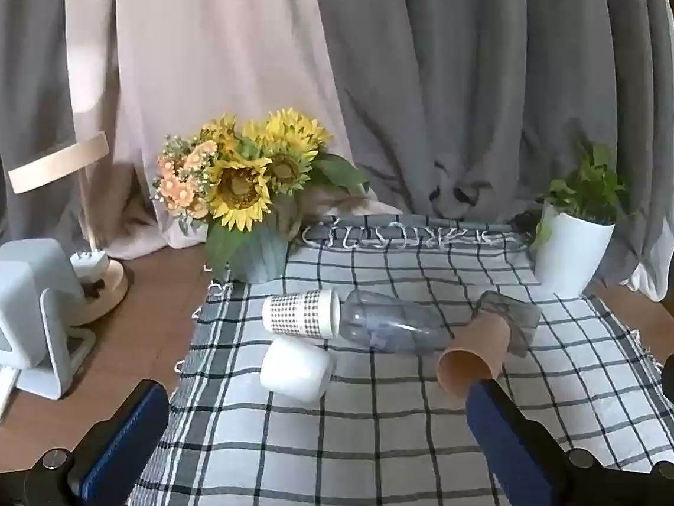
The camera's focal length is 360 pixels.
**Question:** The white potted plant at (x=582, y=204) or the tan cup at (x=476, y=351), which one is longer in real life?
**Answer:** the white potted plant

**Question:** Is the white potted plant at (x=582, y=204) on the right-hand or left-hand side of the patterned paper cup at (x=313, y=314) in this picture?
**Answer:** right

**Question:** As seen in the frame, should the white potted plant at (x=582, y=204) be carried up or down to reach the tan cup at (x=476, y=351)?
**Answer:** down

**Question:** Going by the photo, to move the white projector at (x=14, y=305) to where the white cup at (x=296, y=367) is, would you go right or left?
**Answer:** right

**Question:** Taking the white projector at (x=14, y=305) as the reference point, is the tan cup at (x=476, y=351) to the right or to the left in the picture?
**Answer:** right

